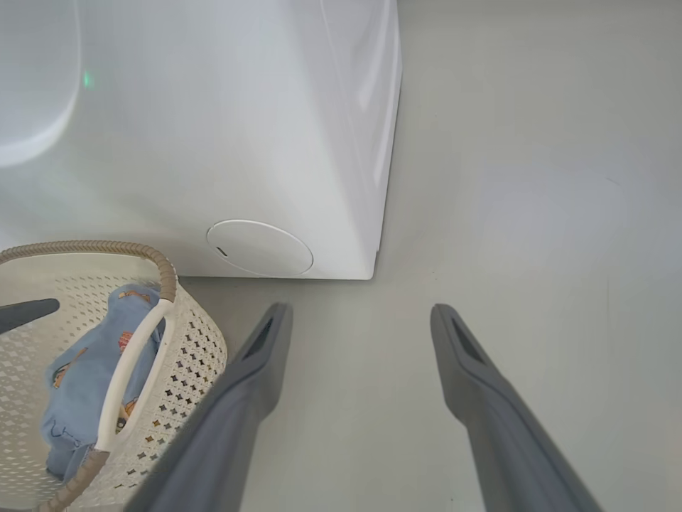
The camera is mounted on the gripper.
distance from camera to the basket at (194,334)? [meters] No need to be exact.
0.32 metres

Measured from the camera, is the point at (213,331) farther than the point at (331,440)? True or false?
true

Of the point at (214,193) and the point at (8,427), which one is farther from the camera?
the point at (8,427)

What's the distance between the round filter cap at (259,247) and the basket at (194,334)? [meters] No need to be exact.
0.10 metres

Please give distance of the point at (8,427) from the point at (213,331). [meters] No need to be exact.
0.24 metres

Compared with the round filter cap at (259,247), is the point at (164,198) farther from the camera? True or false?
false

Estimate depth: the point at (576,201). [meters] No need to be exact.
0.37 metres

